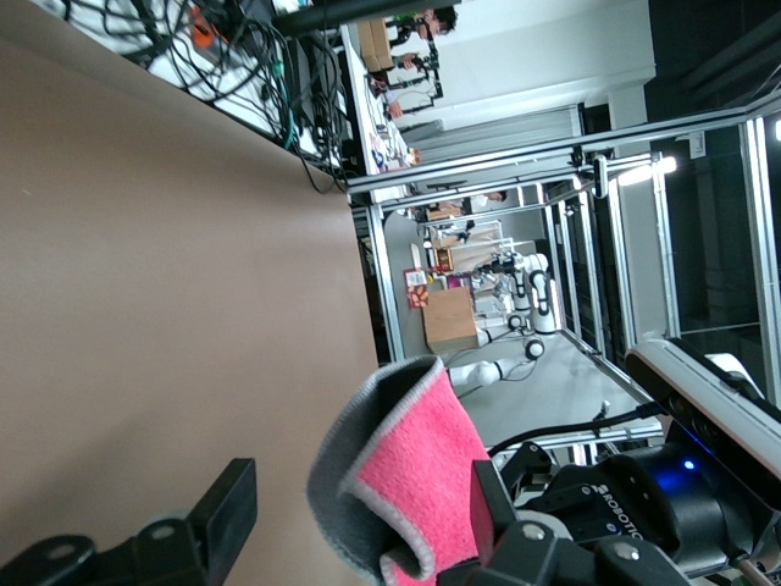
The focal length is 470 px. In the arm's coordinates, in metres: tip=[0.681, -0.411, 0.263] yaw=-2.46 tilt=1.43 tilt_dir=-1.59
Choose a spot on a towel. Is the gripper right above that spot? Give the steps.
Towel: at (414, 474)
Spot straight below the gripper: left of the picture
Offset right in the picture ≈ 0.016 m
Offset up in the picture ≈ 0.006 m
Picture right, in the arm's axes = (cos(yaw), sin(yaw)) = (cos(-2.46), sin(-2.46)) = (-0.777, -0.630)
Picture up, in the arm's axes = (-sin(yaw), cos(yaw)) = (0.630, -0.777)
Move = offset right * picture right + offset up * picture up = 0.016 * (-0.777, -0.630) + 0.006 * (0.630, -0.777) = (-0.009, -0.015) m
Goal = tip + move = (0.681, -0.411) + (-0.009, -0.015) = (0.672, -0.426) m
Length of the move = sqrt((-0.009)^2 + (-0.015)^2) = 0.017 m
Lined up (within 0.02 m)? 0.017 < 0.02, so yes
